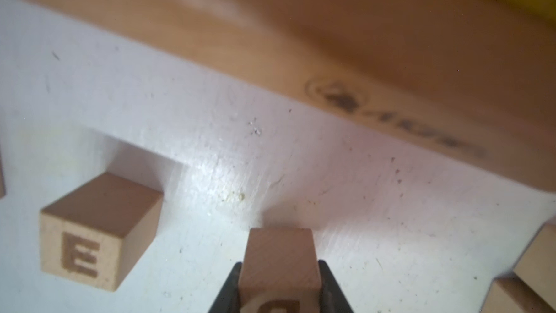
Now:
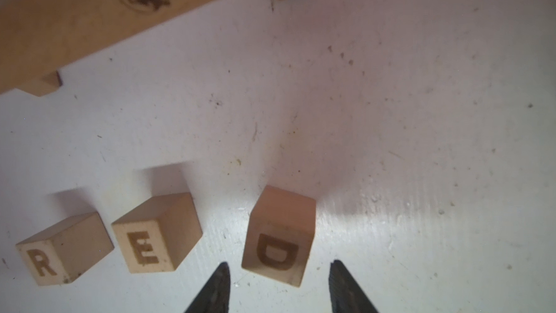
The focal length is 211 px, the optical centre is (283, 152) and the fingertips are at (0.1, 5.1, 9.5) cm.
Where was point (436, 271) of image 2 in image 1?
out of view
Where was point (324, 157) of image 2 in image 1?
[325, 237]
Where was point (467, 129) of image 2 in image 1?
[433, 271]
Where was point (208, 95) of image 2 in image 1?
[250, 116]
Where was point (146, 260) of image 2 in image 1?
[77, 268]
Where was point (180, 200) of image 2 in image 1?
[152, 207]
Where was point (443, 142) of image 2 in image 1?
[414, 271]
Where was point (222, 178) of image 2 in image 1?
[213, 201]
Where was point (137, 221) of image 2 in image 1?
[89, 226]
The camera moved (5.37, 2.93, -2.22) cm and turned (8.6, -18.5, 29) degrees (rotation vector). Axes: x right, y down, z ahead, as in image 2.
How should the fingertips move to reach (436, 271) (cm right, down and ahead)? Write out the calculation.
Match in image 1: out of view, so can't triangulate
Depth ≈ 11.7 cm
Right of the camera ≈ 8.5 cm
Down from the camera ≈ 6.1 cm
From the fingertips = (right, down, depth) − fingertips = (8.5, 6.1, 11.7) − (0.1, 5.1, 9.5) = (8.4, 1.0, 2.2) cm
Would the fingertips close on that exact spot? no
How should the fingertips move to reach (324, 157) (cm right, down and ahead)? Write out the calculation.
Match in image 1: (325, 237)
Lens distortion: small
With the camera's turn undone = (325, 237) rotated by (-8.6, 18.5, -29) degrees = (464, 234)
Shift in x = 464 − 324 = 140 px
Pixels from centre = 464 − 283 = 181 px
Depth = (focal length × move right − pixels from centre × move ahead) ÷ shift = (211 × 5.37 − 181 × (-2.22)) ÷ 140 = (1133.07 − (-401.82)) ÷ 140 = 1534.89 ÷ 140 = 11.0 cm
Right of the camera = (x − centre x) × depth ÷ focal length = (324 − 283) × 11.0 ÷ 211 = 2.1 cm
Down from the camera = (y − centre y) × depth ÷ focal length = (157 − 152) × 11.0 ÷ 211 = 0.3 cm
From the fingertips = (right, down, depth) − fingertips = (2.1, 0.3, 11.0) − (0.1, 5.1, 9.5) = (2.0, -4.8, 1.5) cm
Would the fingertips close on that exact spot? no
